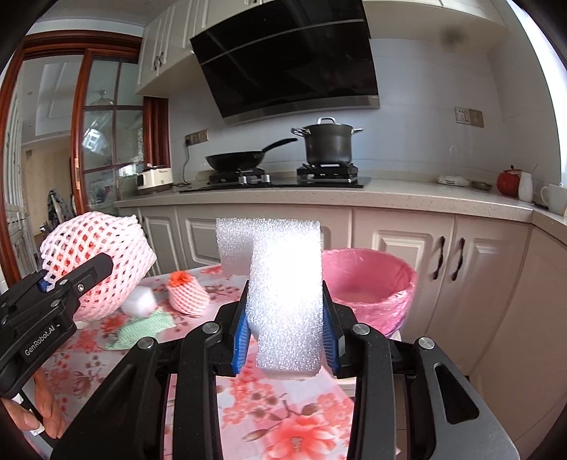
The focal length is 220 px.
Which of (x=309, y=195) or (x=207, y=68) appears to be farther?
(x=207, y=68)

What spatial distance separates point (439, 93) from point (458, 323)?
1.065 meters

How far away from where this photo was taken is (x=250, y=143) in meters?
1.282

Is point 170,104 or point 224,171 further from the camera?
point 170,104

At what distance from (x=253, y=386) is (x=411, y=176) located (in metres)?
1.103

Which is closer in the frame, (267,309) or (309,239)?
(267,309)

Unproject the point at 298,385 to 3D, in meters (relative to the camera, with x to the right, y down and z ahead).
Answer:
(0.019, 0.207, 0.247)

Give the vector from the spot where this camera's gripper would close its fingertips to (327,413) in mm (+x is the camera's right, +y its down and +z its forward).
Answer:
(51, 185, 68)

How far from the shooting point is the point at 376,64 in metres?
0.820

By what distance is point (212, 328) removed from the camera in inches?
2.93

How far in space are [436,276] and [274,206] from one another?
1.774 feet

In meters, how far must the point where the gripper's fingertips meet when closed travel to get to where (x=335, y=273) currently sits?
0.420

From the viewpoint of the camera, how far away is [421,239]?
519 mm

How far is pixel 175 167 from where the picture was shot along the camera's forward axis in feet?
5.364

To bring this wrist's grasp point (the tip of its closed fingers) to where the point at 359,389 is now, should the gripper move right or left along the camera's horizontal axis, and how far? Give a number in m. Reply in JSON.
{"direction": "right", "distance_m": 0.020}

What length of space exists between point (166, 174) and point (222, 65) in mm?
877

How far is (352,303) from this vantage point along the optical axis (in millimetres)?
306

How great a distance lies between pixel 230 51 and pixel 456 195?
1.190 meters

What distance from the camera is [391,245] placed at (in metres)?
0.562

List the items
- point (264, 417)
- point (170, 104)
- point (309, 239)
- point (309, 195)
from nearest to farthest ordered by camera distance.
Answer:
1. point (309, 239)
2. point (264, 417)
3. point (309, 195)
4. point (170, 104)

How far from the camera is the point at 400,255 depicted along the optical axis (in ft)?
1.823

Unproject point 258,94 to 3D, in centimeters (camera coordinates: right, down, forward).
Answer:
(-14.4, -75.0, 100.0)

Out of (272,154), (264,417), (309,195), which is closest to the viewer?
(264,417)

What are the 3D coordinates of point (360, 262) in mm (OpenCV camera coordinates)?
(185, 71, 512)

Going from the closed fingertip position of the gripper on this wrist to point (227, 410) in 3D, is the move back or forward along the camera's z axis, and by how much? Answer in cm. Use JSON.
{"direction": "forward", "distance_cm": 7.6}

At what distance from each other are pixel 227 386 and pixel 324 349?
25.0cm

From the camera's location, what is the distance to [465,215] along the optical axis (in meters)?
0.435
